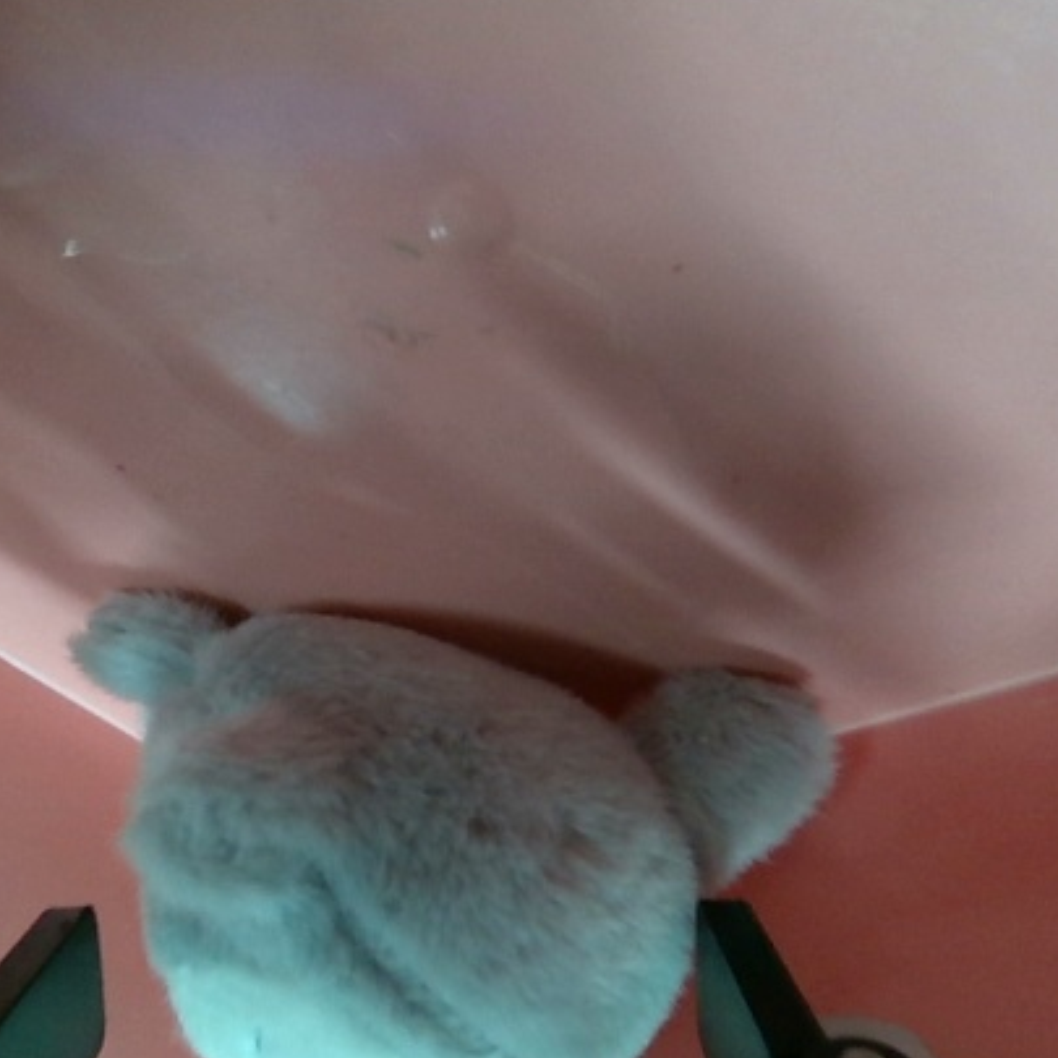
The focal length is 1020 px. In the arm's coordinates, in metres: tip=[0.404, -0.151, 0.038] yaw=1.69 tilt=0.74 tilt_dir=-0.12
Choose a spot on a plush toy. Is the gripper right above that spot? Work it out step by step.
Plush toy: pixel (421, 873)
Spot straight below the gripper: (445, 728)
Error right in the image: about 0.009 m, after correcting for the viewing angle (in raw pixels, the point is left of the landing spot)
Error up in the image: about 0.051 m, after correcting for the viewing angle (in raw pixels, the point is below the landing spot)
Image right, in the arm's axes = (cos(yaw), sin(yaw)) = (cos(1.69), sin(1.69)) = (-0.119, 0.993)
Image up, in the arm's axes = (-sin(yaw), cos(yaw)) = (-0.993, -0.119)
Move = error right * image right + error up * image up = 0.009 * (-0.119, 0.993) + 0.051 * (-0.993, -0.119) = (-0.052, 0.003) m
Goal = tip + move = (0.404, -0.151) + (-0.052, 0.003) = (0.352, -0.148) m
Distance to move = sqrt((-0.052)^2 + 0.003^2) = 0.052 m
Lined up (within 0.02 m)? 0.052 >= 0.02, so no
